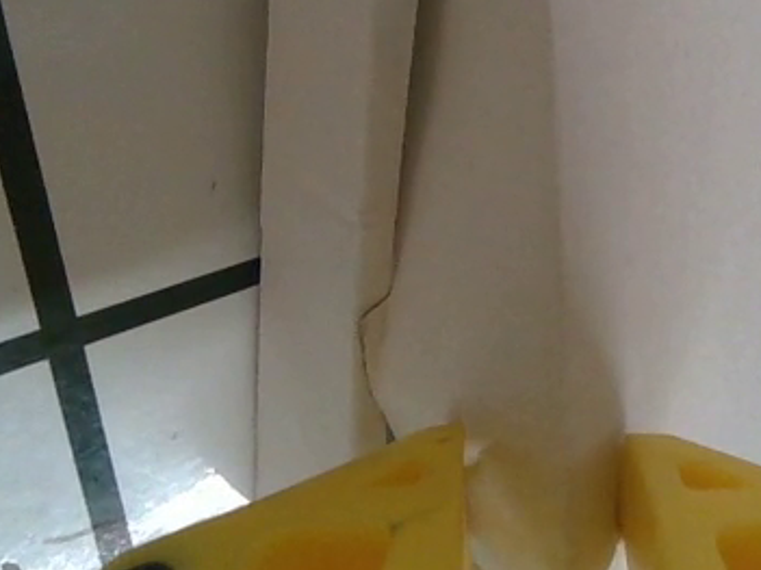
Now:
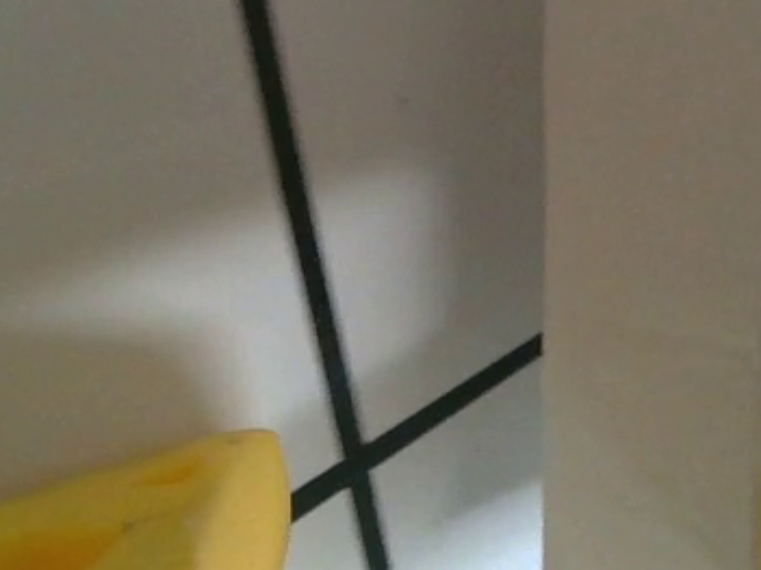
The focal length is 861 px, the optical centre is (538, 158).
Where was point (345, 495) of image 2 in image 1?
[44, 365]
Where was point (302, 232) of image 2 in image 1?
out of view
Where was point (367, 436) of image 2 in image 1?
[77, 311]
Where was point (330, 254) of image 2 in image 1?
[33, 114]
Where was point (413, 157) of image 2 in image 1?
[158, 24]
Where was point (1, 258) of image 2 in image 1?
out of view
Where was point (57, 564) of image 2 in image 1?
on the gripper
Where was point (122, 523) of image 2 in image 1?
on the gripper
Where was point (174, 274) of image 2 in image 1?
out of view
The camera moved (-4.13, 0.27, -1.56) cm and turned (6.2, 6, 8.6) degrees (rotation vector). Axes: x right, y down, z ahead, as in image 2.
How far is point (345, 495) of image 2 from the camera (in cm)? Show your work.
Match in image 1: (44, 365)
Lens distortion: small
Without the rotation = (44, 365) rotated by (-6.2, -6, -8.6) degrees = (-58, 573)
Parallax in x = -58 - 345 = -403 px
Pixels from centre = -58 - 538 = -596 px
Depth = (focal length * move right - pixels from centre * move ahead) / parallax = (861 * (-4.13) - (-596) * (-1.56)) / (-403) = (-3555.93 - 929.76) / (-403) = -4485.69 / (-403) = 11.1 cm
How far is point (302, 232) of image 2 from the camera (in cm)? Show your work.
Match in image 1: out of view, so can't triangulate
Depth by eye ≈ 10.3 cm
